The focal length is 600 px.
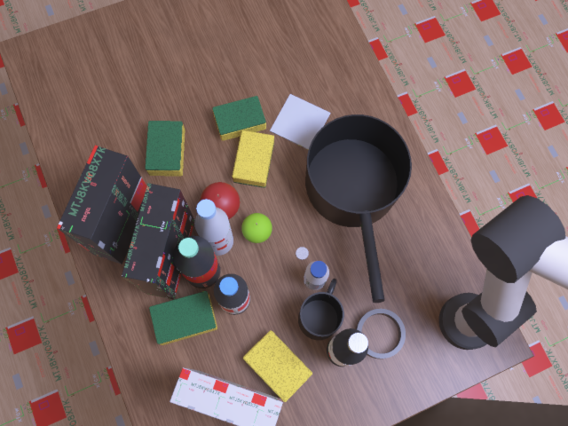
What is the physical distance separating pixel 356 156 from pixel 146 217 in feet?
1.540

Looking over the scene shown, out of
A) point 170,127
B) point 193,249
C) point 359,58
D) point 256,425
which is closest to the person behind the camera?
point 256,425

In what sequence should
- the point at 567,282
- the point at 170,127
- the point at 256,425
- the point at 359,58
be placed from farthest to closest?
the point at 359,58 → the point at 170,127 → the point at 256,425 → the point at 567,282

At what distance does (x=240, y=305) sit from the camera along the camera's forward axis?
3.538ft

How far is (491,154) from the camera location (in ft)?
6.953

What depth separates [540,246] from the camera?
757 mm

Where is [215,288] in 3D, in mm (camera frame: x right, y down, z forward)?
(-120, 132, 1060)

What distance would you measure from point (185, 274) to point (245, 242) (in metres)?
0.192

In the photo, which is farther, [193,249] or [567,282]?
[193,249]

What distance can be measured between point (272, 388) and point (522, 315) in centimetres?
45.7

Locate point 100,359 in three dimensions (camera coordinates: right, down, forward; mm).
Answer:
(-570, 458, 1907)

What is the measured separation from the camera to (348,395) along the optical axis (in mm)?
1132

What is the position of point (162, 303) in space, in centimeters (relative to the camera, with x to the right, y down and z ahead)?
(-22.5, 16.8, 113.4)

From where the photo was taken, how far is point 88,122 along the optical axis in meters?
1.274

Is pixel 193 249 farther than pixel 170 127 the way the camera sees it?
No

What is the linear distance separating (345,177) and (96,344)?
1.096 meters

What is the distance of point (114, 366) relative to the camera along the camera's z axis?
114.1 centimetres

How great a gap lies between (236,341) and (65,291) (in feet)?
3.316

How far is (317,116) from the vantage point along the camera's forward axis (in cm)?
128.2

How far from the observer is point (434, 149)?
2121mm

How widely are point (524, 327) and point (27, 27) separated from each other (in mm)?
2027

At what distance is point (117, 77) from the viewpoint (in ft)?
4.275

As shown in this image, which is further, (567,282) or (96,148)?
(96,148)
